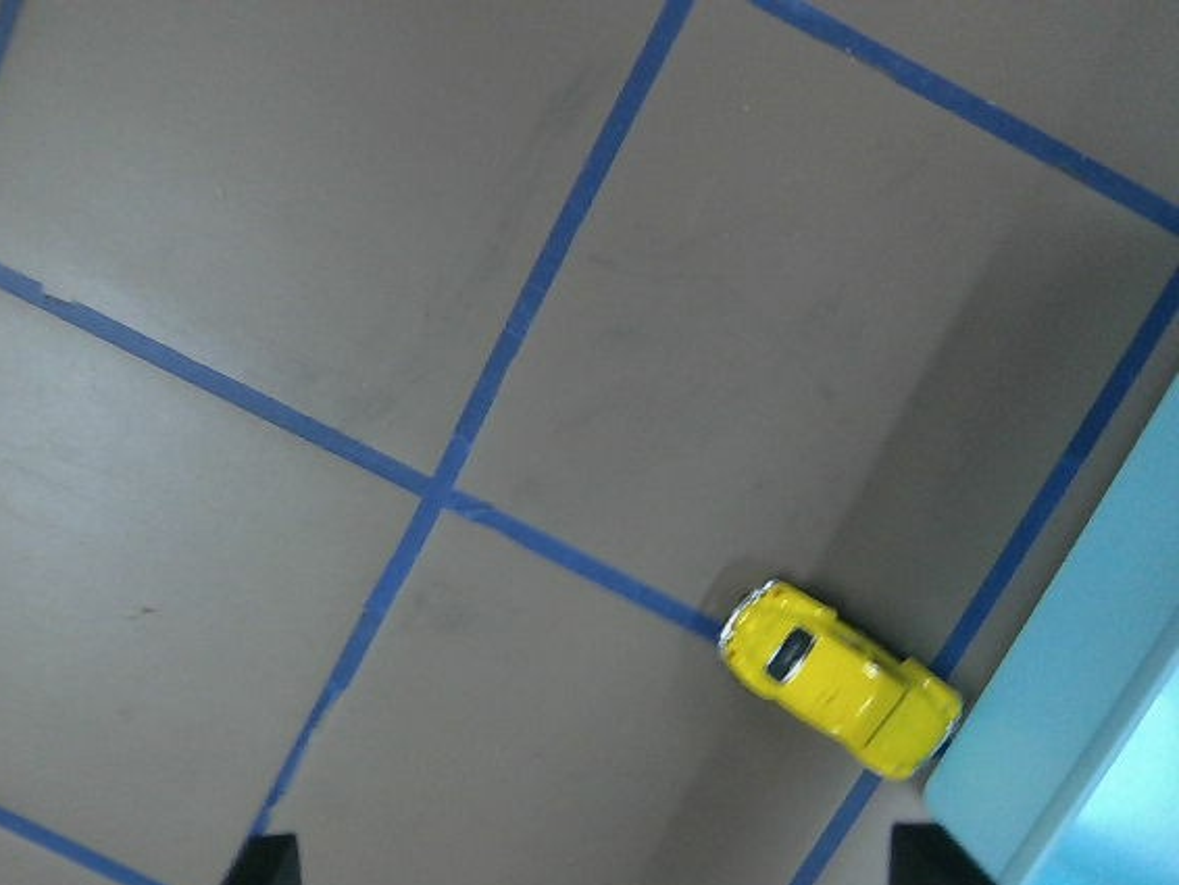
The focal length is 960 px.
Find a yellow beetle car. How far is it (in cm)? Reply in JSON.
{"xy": [880, 702], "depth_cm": 40.6}
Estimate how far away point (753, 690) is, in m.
0.444
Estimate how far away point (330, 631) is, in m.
0.442
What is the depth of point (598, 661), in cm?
44.2
